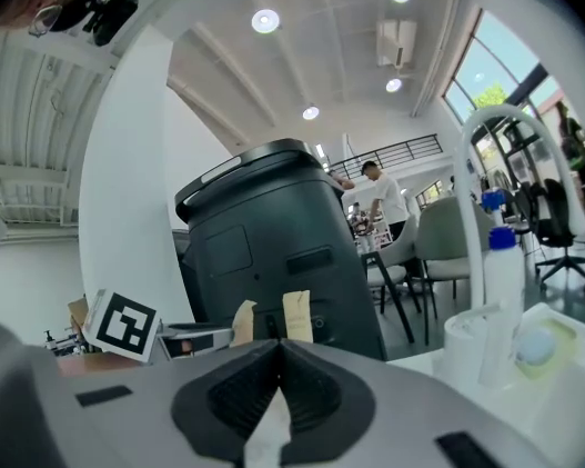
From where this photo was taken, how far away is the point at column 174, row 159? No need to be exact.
about 151 cm
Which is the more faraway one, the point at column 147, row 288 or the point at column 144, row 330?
the point at column 147, row 288
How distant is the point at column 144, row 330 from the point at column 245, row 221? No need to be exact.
about 36 cm
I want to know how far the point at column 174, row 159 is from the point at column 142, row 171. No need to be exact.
about 151 cm
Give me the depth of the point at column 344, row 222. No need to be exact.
about 47 cm
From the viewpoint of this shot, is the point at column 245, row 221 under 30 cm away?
no
